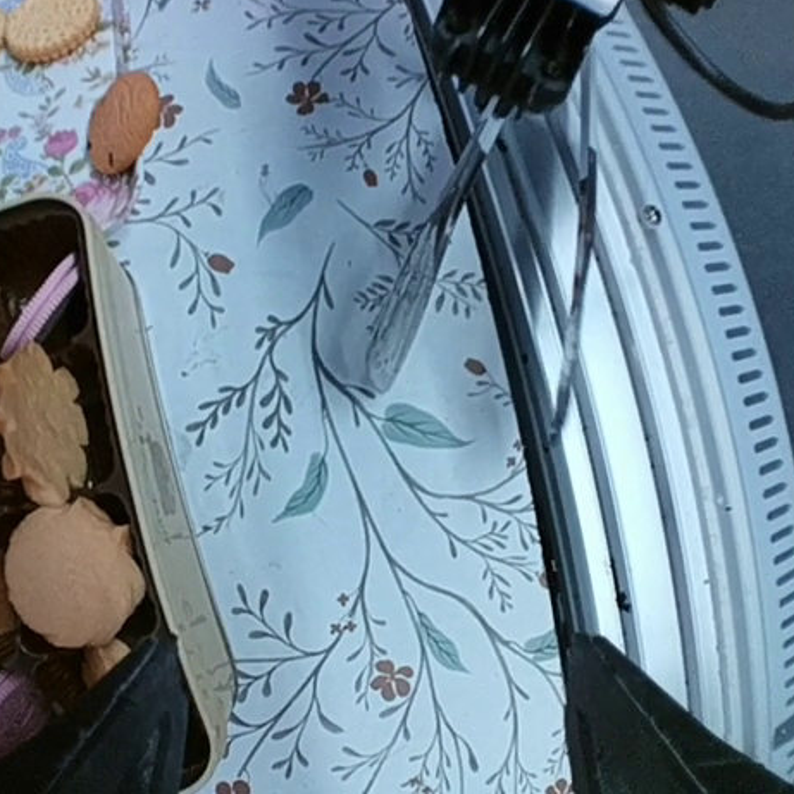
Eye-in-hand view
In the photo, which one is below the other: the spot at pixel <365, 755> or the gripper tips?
the spot at pixel <365, 755>
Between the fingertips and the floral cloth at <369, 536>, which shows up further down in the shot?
the fingertips
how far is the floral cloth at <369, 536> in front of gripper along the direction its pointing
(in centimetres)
9.5 cm
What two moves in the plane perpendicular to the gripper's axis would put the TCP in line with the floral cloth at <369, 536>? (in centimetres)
0.2 cm left, 5.2 cm down
